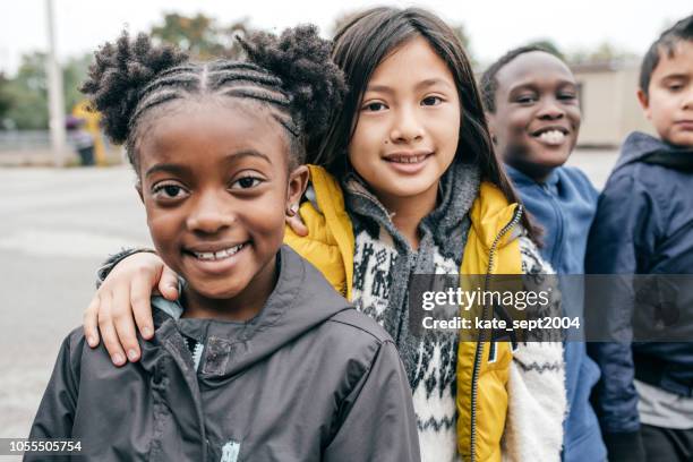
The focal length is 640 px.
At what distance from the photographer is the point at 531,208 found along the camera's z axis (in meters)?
2.05

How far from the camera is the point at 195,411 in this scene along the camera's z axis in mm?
1257

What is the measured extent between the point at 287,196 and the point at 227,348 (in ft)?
1.16

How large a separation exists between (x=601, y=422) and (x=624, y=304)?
38 cm

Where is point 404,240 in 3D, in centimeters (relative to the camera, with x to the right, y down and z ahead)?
(16, 3, 171)

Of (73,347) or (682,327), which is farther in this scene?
(682,327)

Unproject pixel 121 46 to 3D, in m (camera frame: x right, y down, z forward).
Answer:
(-0.50, -0.41, 1.42)

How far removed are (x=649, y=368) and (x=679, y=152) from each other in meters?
0.72

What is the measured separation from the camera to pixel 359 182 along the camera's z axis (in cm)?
174

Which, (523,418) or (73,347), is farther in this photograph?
(523,418)

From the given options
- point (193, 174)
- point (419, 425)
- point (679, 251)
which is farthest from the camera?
point (679, 251)

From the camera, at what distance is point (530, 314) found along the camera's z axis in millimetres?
1728

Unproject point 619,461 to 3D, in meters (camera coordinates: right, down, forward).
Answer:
(0.84, 0.71, 1.95)

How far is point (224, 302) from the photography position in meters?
1.45

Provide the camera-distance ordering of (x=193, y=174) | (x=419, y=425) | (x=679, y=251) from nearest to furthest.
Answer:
(x=193, y=174) → (x=419, y=425) → (x=679, y=251)

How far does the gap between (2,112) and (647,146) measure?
3453 cm

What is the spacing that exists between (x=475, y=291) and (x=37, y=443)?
3.56ft

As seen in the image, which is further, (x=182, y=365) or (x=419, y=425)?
(x=419, y=425)

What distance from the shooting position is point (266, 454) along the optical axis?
48.7 inches

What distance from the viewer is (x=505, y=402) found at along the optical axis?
1.65 m

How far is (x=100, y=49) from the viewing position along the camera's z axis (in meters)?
1.44

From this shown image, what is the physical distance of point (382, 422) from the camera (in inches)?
50.1

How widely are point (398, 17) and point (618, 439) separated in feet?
4.69
